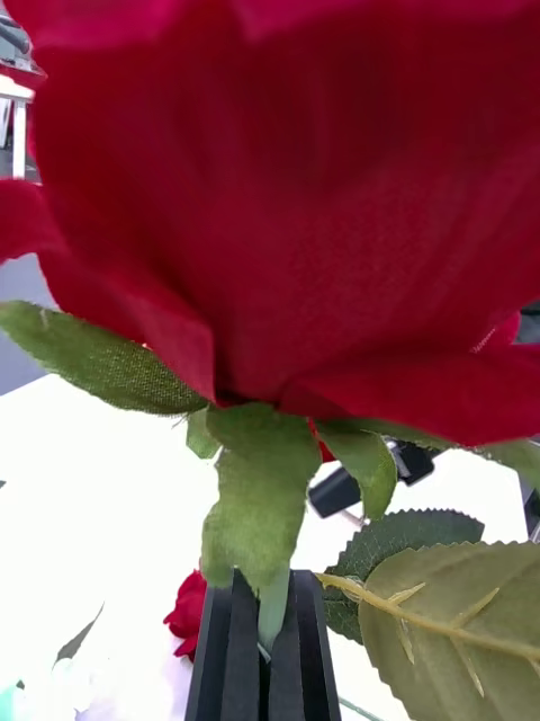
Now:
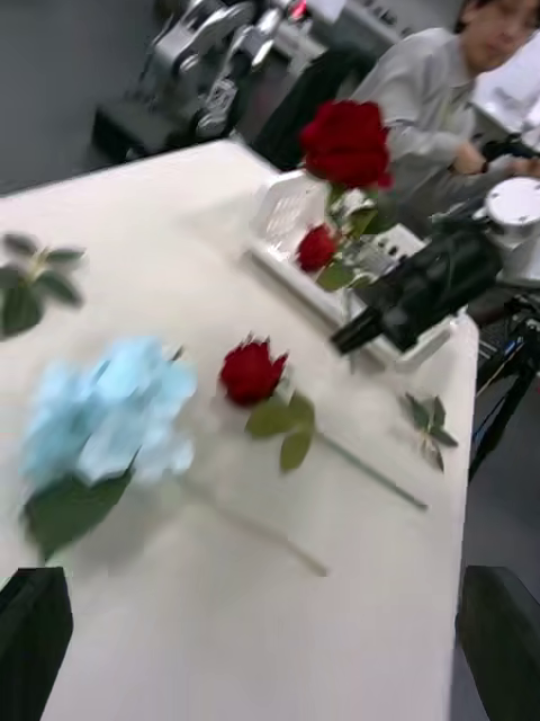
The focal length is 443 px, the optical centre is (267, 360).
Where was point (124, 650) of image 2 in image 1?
out of view
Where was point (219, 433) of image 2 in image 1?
out of view
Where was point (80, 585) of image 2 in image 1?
out of view
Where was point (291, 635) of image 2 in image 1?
out of view
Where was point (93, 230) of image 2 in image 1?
[32, 445]
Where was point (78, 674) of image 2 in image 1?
out of view
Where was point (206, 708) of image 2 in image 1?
out of view
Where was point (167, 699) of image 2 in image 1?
out of view
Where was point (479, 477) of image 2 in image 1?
out of view
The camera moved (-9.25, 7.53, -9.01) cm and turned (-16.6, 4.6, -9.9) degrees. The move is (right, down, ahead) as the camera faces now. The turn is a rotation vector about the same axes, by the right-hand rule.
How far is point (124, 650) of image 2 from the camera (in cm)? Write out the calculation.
Match in image 1: out of view, so can't triangulate
Depth by eye ≈ 31.9 cm
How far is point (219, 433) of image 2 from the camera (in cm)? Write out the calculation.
Match in image 1: out of view, so can't triangulate
Depth by eye ≈ 48.3 cm
